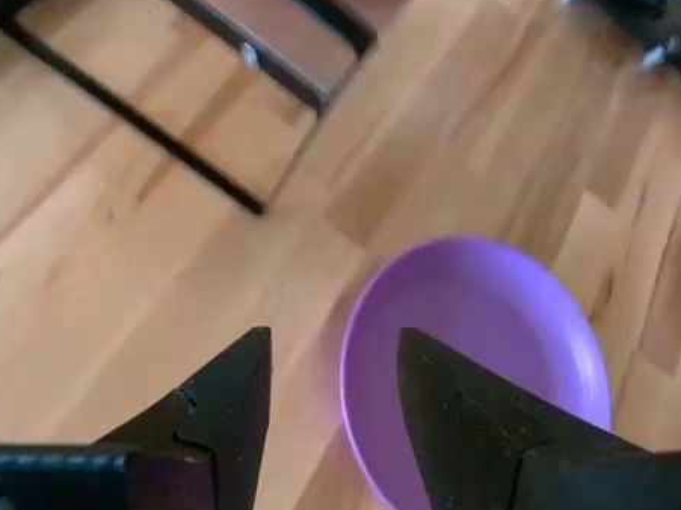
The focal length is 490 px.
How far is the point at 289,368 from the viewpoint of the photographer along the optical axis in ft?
0.986

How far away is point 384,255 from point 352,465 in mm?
140

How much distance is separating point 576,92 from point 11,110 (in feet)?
1.524

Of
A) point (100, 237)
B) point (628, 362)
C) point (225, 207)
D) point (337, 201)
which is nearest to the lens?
point (100, 237)

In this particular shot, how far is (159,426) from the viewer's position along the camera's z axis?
2.36 inches

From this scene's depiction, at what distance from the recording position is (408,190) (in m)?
0.373

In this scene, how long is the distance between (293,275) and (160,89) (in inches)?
6.10

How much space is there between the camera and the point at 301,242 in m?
0.329

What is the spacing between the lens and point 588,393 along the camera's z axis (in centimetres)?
35.3

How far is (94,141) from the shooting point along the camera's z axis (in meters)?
0.296

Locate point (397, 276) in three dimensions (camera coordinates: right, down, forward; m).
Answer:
(0.036, 0.014, 0.323)

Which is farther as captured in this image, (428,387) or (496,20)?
(496,20)

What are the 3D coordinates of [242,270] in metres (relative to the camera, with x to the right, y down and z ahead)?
(-0.063, 0.010, 0.308)

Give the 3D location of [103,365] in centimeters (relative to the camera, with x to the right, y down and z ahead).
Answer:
(-13.3, 6.2, 26.2)

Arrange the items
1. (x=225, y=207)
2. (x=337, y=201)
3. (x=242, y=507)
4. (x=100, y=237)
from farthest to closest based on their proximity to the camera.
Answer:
(x=337, y=201) > (x=225, y=207) > (x=100, y=237) > (x=242, y=507)

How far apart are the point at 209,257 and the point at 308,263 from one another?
0.066 metres

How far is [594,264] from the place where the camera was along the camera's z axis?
0.418m

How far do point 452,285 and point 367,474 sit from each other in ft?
0.471

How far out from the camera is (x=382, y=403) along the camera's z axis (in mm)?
311

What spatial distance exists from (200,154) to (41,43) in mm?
124

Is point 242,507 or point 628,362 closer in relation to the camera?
point 242,507

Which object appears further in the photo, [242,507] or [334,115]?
[334,115]

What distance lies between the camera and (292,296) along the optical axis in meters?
0.315
